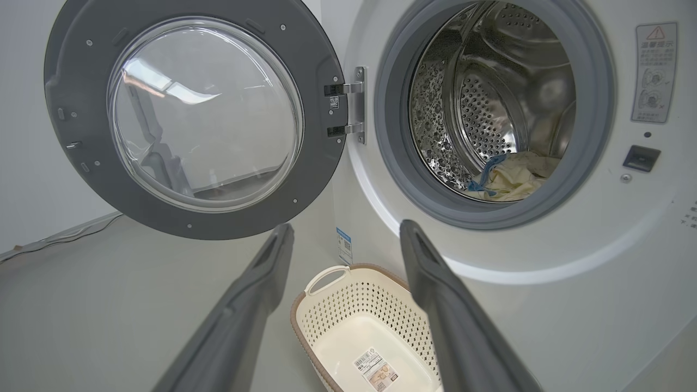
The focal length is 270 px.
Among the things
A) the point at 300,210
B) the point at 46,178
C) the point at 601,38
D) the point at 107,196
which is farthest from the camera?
the point at 46,178

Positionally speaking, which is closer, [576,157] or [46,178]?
[576,157]

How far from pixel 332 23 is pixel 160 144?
34.6 cm

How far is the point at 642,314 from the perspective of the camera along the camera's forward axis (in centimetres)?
26.0

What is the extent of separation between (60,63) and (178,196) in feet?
0.75

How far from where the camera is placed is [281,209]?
0.54m

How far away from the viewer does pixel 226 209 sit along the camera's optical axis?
434 mm

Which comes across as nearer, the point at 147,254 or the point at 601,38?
the point at 601,38

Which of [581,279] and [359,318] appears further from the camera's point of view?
[359,318]

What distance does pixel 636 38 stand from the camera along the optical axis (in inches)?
8.40

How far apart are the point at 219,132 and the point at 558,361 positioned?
59.2 centimetres

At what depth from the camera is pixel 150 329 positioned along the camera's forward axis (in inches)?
25.23

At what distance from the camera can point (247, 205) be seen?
17.36 inches

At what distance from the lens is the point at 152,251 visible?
900 millimetres

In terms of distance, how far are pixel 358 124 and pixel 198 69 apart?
278 mm

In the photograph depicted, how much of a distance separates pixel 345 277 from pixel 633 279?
0.46m

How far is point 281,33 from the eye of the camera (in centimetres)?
39.7

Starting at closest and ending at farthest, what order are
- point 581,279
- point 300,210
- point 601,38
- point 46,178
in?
point 601,38, point 581,279, point 300,210, point 46,178

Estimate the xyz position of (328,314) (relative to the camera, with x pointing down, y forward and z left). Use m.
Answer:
(0.270, 0.593, 0.044)

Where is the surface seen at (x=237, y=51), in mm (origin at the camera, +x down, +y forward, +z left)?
(-201, 378, 156)

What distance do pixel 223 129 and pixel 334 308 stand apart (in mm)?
434

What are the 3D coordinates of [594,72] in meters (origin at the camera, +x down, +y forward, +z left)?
(-0.113, 0.243, -0.231)

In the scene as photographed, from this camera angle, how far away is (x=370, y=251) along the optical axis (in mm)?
638
